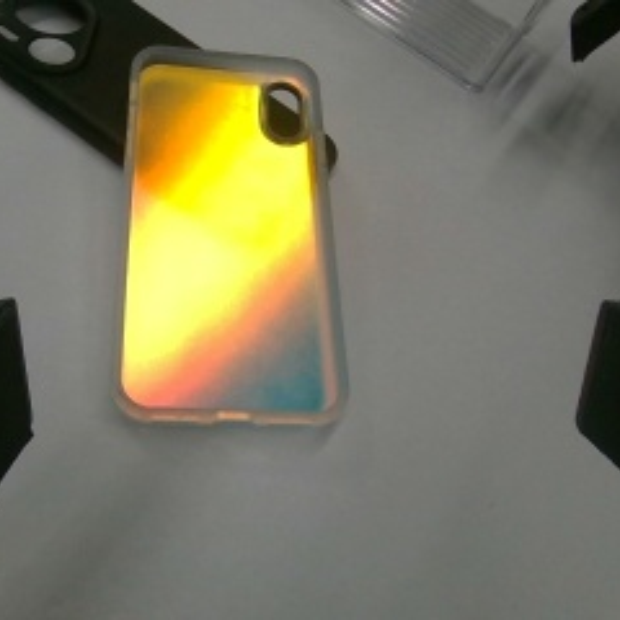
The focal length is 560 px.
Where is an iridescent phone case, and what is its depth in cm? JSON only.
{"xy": [228, 352], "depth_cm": 18.8}
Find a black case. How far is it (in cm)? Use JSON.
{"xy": [76, 89], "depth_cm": 21.9}
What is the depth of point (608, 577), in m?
0.18
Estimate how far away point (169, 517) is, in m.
0.16
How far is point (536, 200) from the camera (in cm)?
27.8
